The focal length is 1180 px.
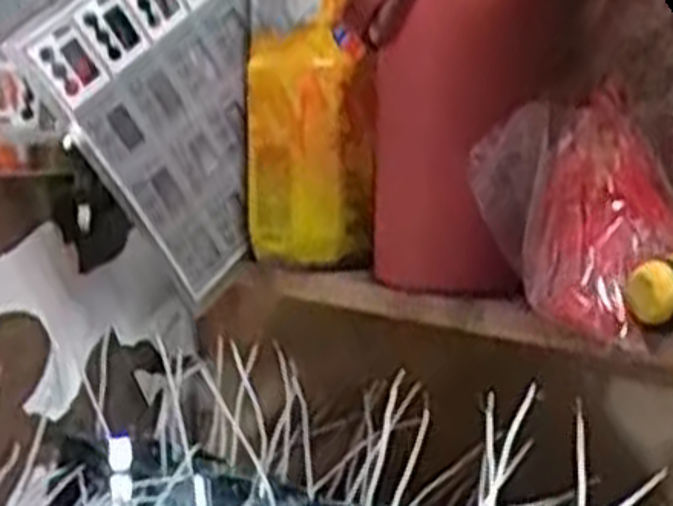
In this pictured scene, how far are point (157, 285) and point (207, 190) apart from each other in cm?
7.7

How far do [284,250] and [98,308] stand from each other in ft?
0.407

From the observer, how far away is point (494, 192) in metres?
0.557

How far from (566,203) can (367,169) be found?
165 mm

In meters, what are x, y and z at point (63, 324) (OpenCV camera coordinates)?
(-0.159, 0.041, 0.685)

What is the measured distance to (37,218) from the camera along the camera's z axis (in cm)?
66.2

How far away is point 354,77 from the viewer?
634mm

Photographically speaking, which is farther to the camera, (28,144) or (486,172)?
(28,144)

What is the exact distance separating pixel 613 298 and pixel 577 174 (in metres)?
0.058

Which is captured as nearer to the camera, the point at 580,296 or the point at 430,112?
the point at 580,296

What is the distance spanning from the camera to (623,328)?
489 mm

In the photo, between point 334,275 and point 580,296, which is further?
point 334,275

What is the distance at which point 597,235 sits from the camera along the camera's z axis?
1.670ft

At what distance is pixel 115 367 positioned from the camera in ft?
2.328

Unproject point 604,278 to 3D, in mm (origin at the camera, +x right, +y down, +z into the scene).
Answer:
(114, 11, 502)

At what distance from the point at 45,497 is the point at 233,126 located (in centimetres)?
24.0

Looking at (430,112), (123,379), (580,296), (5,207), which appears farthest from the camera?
(123,379)

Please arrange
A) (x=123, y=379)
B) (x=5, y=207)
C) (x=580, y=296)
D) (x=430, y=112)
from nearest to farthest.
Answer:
1. (x=580, y=296)
2. (x=430, y=112)
3. (x=5, y=207)
4. (x=123, y=379)

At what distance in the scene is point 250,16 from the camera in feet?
2.172

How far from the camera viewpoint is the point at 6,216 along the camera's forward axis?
646 millimetres

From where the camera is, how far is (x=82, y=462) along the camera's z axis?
689 millimetres

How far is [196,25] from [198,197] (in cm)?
9.4

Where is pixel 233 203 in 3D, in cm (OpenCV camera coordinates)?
(-5.8, -2.8, 67.1)
